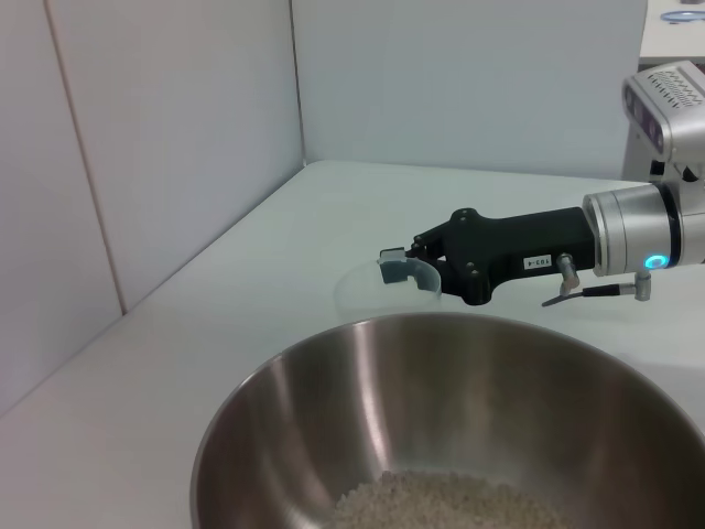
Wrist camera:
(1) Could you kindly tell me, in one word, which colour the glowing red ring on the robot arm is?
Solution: Blue
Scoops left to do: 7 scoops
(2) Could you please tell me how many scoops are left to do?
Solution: 7 scoops
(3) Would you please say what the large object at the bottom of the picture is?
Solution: A shiny metal bowl
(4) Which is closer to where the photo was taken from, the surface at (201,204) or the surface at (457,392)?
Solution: the surface at (457,392)
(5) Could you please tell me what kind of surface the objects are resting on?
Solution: A plain white tabletop
